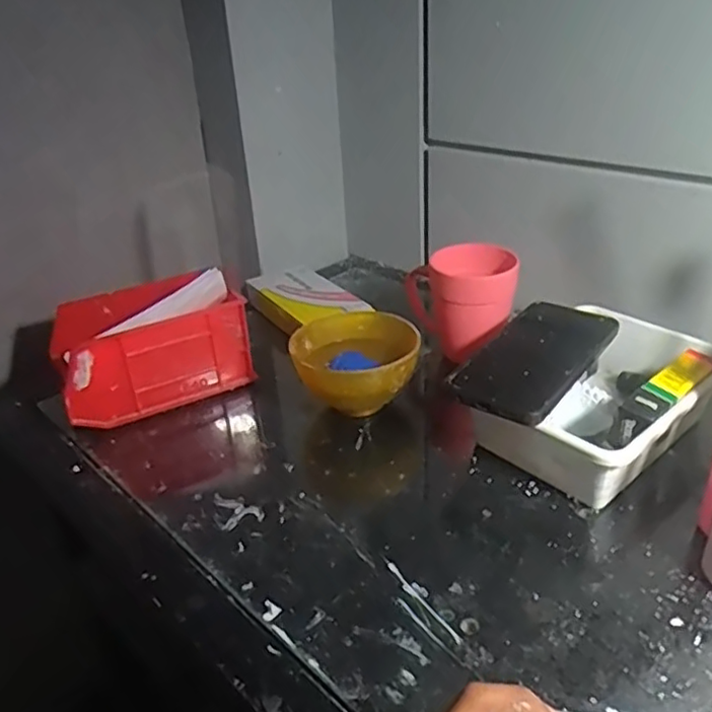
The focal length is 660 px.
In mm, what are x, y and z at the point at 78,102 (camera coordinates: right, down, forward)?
(-245, -223, 578)

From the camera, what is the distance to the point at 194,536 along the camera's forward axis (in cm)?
45.6

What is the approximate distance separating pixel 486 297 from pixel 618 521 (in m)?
0.222

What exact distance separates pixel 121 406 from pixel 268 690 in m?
0.288

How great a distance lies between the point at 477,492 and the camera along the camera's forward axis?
47.9 cm

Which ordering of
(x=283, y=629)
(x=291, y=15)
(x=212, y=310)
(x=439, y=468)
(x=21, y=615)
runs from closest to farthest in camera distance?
(x=283, y=629) < (x=439, y=468) < (x=212, y=310) < (x=21, y=615) < (x=291, y=15)

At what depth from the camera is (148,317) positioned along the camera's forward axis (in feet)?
1.766

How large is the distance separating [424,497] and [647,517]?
180mm

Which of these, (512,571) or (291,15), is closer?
(512,571)

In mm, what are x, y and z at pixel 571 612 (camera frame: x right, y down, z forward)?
(127, 151, 387)

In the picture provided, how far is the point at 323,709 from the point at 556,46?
2.397 ft

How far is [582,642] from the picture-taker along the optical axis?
370mm

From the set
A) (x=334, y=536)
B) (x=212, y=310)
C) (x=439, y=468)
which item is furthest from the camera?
(x=212, y=310)

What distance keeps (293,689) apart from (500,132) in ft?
2.136

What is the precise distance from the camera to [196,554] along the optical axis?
0.439m

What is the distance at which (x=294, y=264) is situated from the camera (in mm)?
826

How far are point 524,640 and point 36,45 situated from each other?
18.91 inches

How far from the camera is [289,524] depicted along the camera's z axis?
46.0 centimetres

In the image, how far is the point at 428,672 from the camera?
35.9cm

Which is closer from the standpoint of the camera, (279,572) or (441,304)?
(279,572)

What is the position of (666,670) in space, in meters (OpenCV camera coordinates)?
(0.167, 0.169, 0.352)

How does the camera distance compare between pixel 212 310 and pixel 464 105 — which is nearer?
pixel 212 310

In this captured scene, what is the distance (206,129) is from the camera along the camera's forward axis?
0.731 meters
